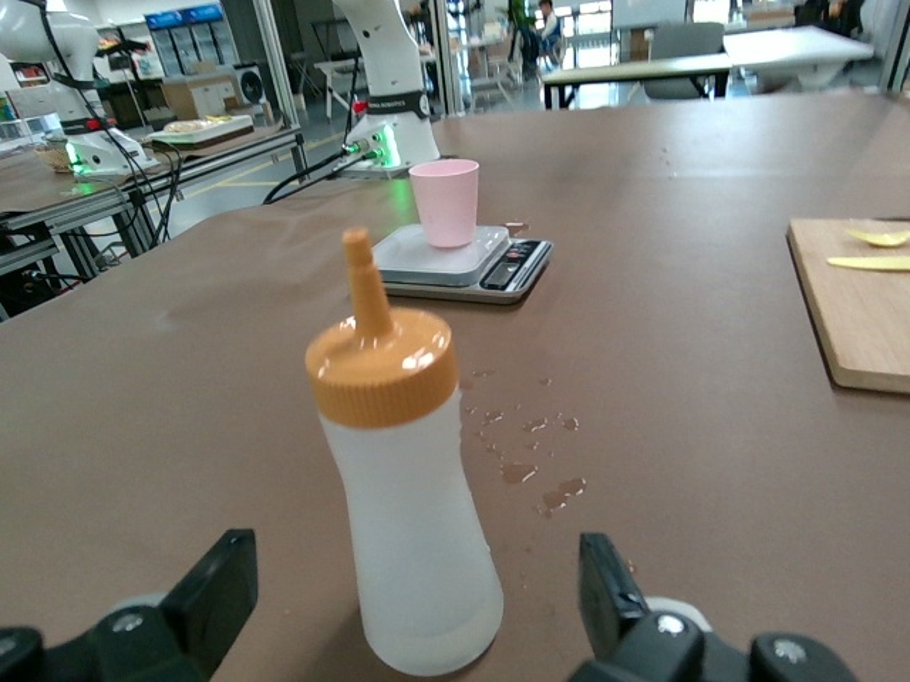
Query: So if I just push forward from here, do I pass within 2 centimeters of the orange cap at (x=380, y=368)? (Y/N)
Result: N.
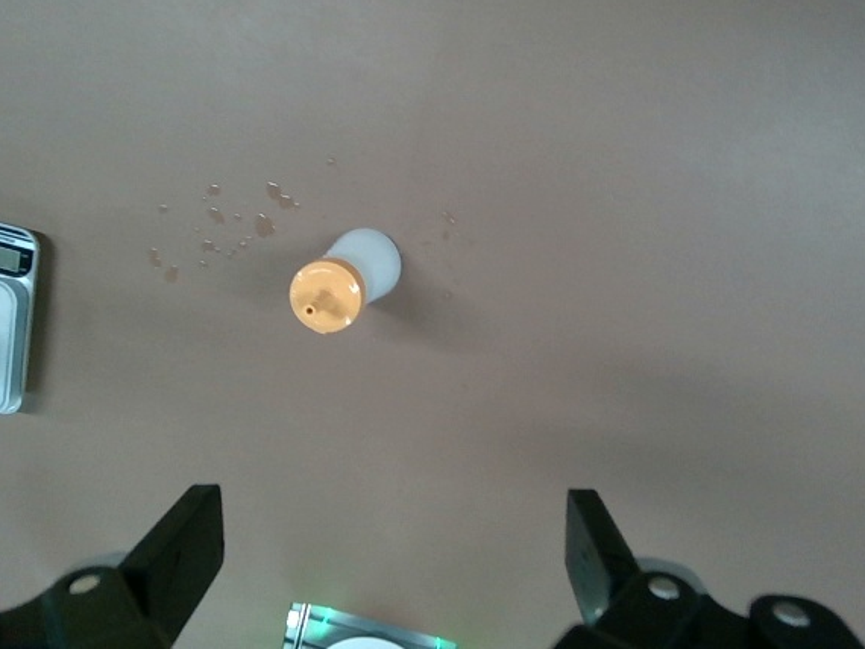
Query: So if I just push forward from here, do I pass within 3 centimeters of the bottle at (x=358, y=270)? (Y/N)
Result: N.
